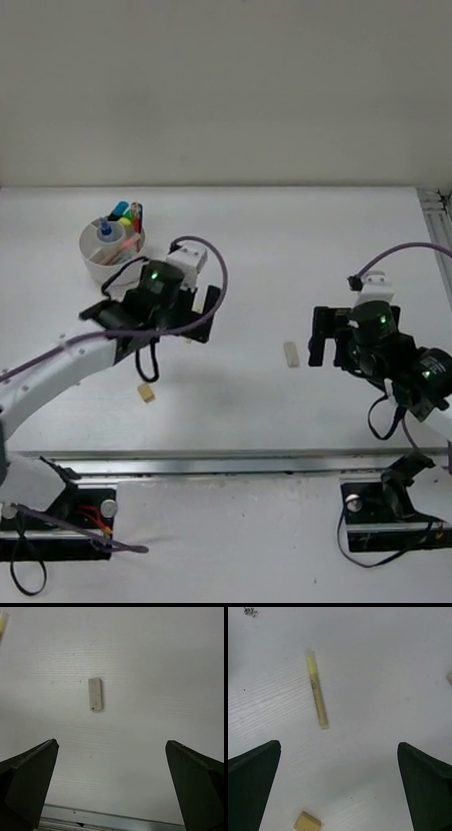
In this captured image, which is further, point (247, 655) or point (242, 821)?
point (247, 655)

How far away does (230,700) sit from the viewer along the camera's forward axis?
280 millimetres

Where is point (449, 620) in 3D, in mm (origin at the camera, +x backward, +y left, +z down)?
(-292, -168, -151)

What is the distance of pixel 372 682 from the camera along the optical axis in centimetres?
28.6

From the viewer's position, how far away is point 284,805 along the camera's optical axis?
0.910 ft

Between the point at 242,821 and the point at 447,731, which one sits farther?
the point at 447,731

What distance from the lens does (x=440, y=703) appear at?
0.945 feet

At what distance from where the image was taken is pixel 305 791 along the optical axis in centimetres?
27.9

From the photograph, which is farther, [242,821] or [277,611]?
[277,611]

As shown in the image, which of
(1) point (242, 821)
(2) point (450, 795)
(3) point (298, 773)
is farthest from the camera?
(3) point (298, 773)

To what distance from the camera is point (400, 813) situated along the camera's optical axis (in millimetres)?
281

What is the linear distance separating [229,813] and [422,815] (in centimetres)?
9.4

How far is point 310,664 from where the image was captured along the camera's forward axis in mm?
285

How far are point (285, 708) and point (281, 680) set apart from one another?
41 mm

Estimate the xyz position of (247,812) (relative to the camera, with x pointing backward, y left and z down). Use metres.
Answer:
(-0.101, 0.049, 0.049)

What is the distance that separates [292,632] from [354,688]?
121 millimetres

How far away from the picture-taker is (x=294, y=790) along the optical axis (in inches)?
10.97

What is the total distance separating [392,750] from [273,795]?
0.184 meters

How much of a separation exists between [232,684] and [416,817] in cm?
28.4

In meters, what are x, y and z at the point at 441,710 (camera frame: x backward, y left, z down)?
(-0.288, -0.153, -0.014)

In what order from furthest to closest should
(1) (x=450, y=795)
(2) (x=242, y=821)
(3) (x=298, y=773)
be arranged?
(3) (x=298, y=773), (2) (x=242, y=821), (1) (x=450, y=795)

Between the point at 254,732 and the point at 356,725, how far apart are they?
147 mm

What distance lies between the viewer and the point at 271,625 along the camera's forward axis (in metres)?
0.285
